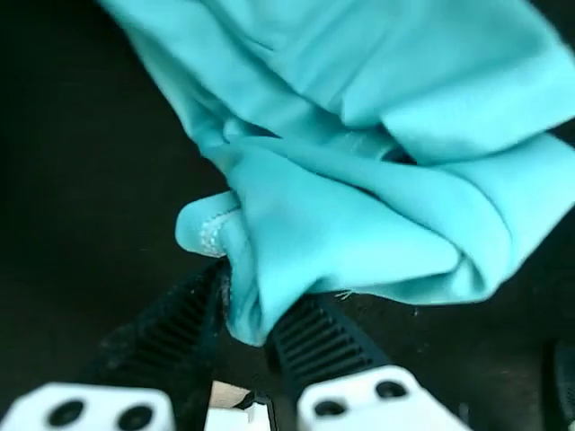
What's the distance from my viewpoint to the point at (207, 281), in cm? Close to 11.6 centimetres.
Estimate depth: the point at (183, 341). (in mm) It's 93 millimetres away.
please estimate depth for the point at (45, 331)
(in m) Close to 0.257 metres.
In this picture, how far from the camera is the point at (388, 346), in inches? 9.9 inches from the camera.
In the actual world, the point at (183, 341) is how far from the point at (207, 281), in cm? Close to 2.5 centimetres.
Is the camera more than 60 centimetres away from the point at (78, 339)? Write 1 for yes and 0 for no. 0
